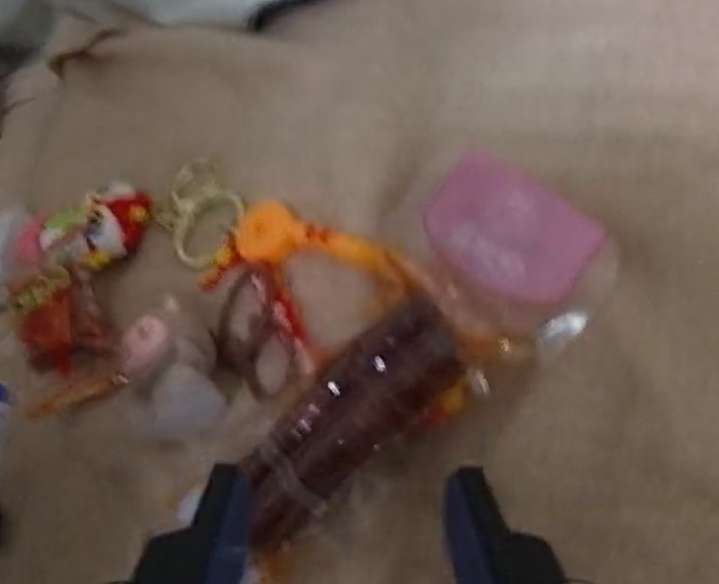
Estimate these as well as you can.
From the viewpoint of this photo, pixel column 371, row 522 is 0.123 metres away.
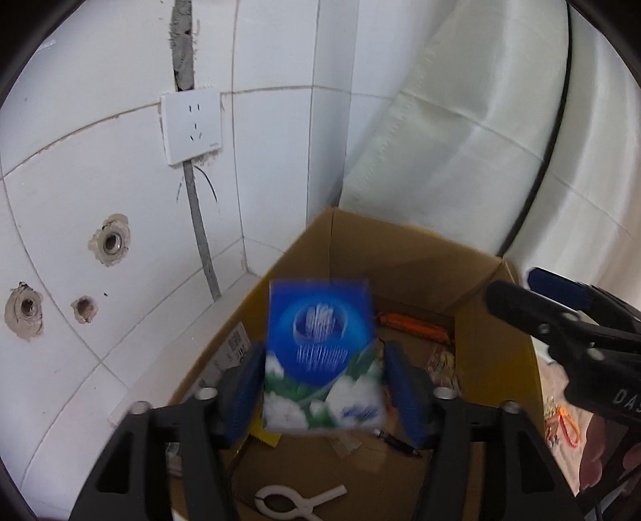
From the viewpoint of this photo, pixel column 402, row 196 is 0.270 metres away.
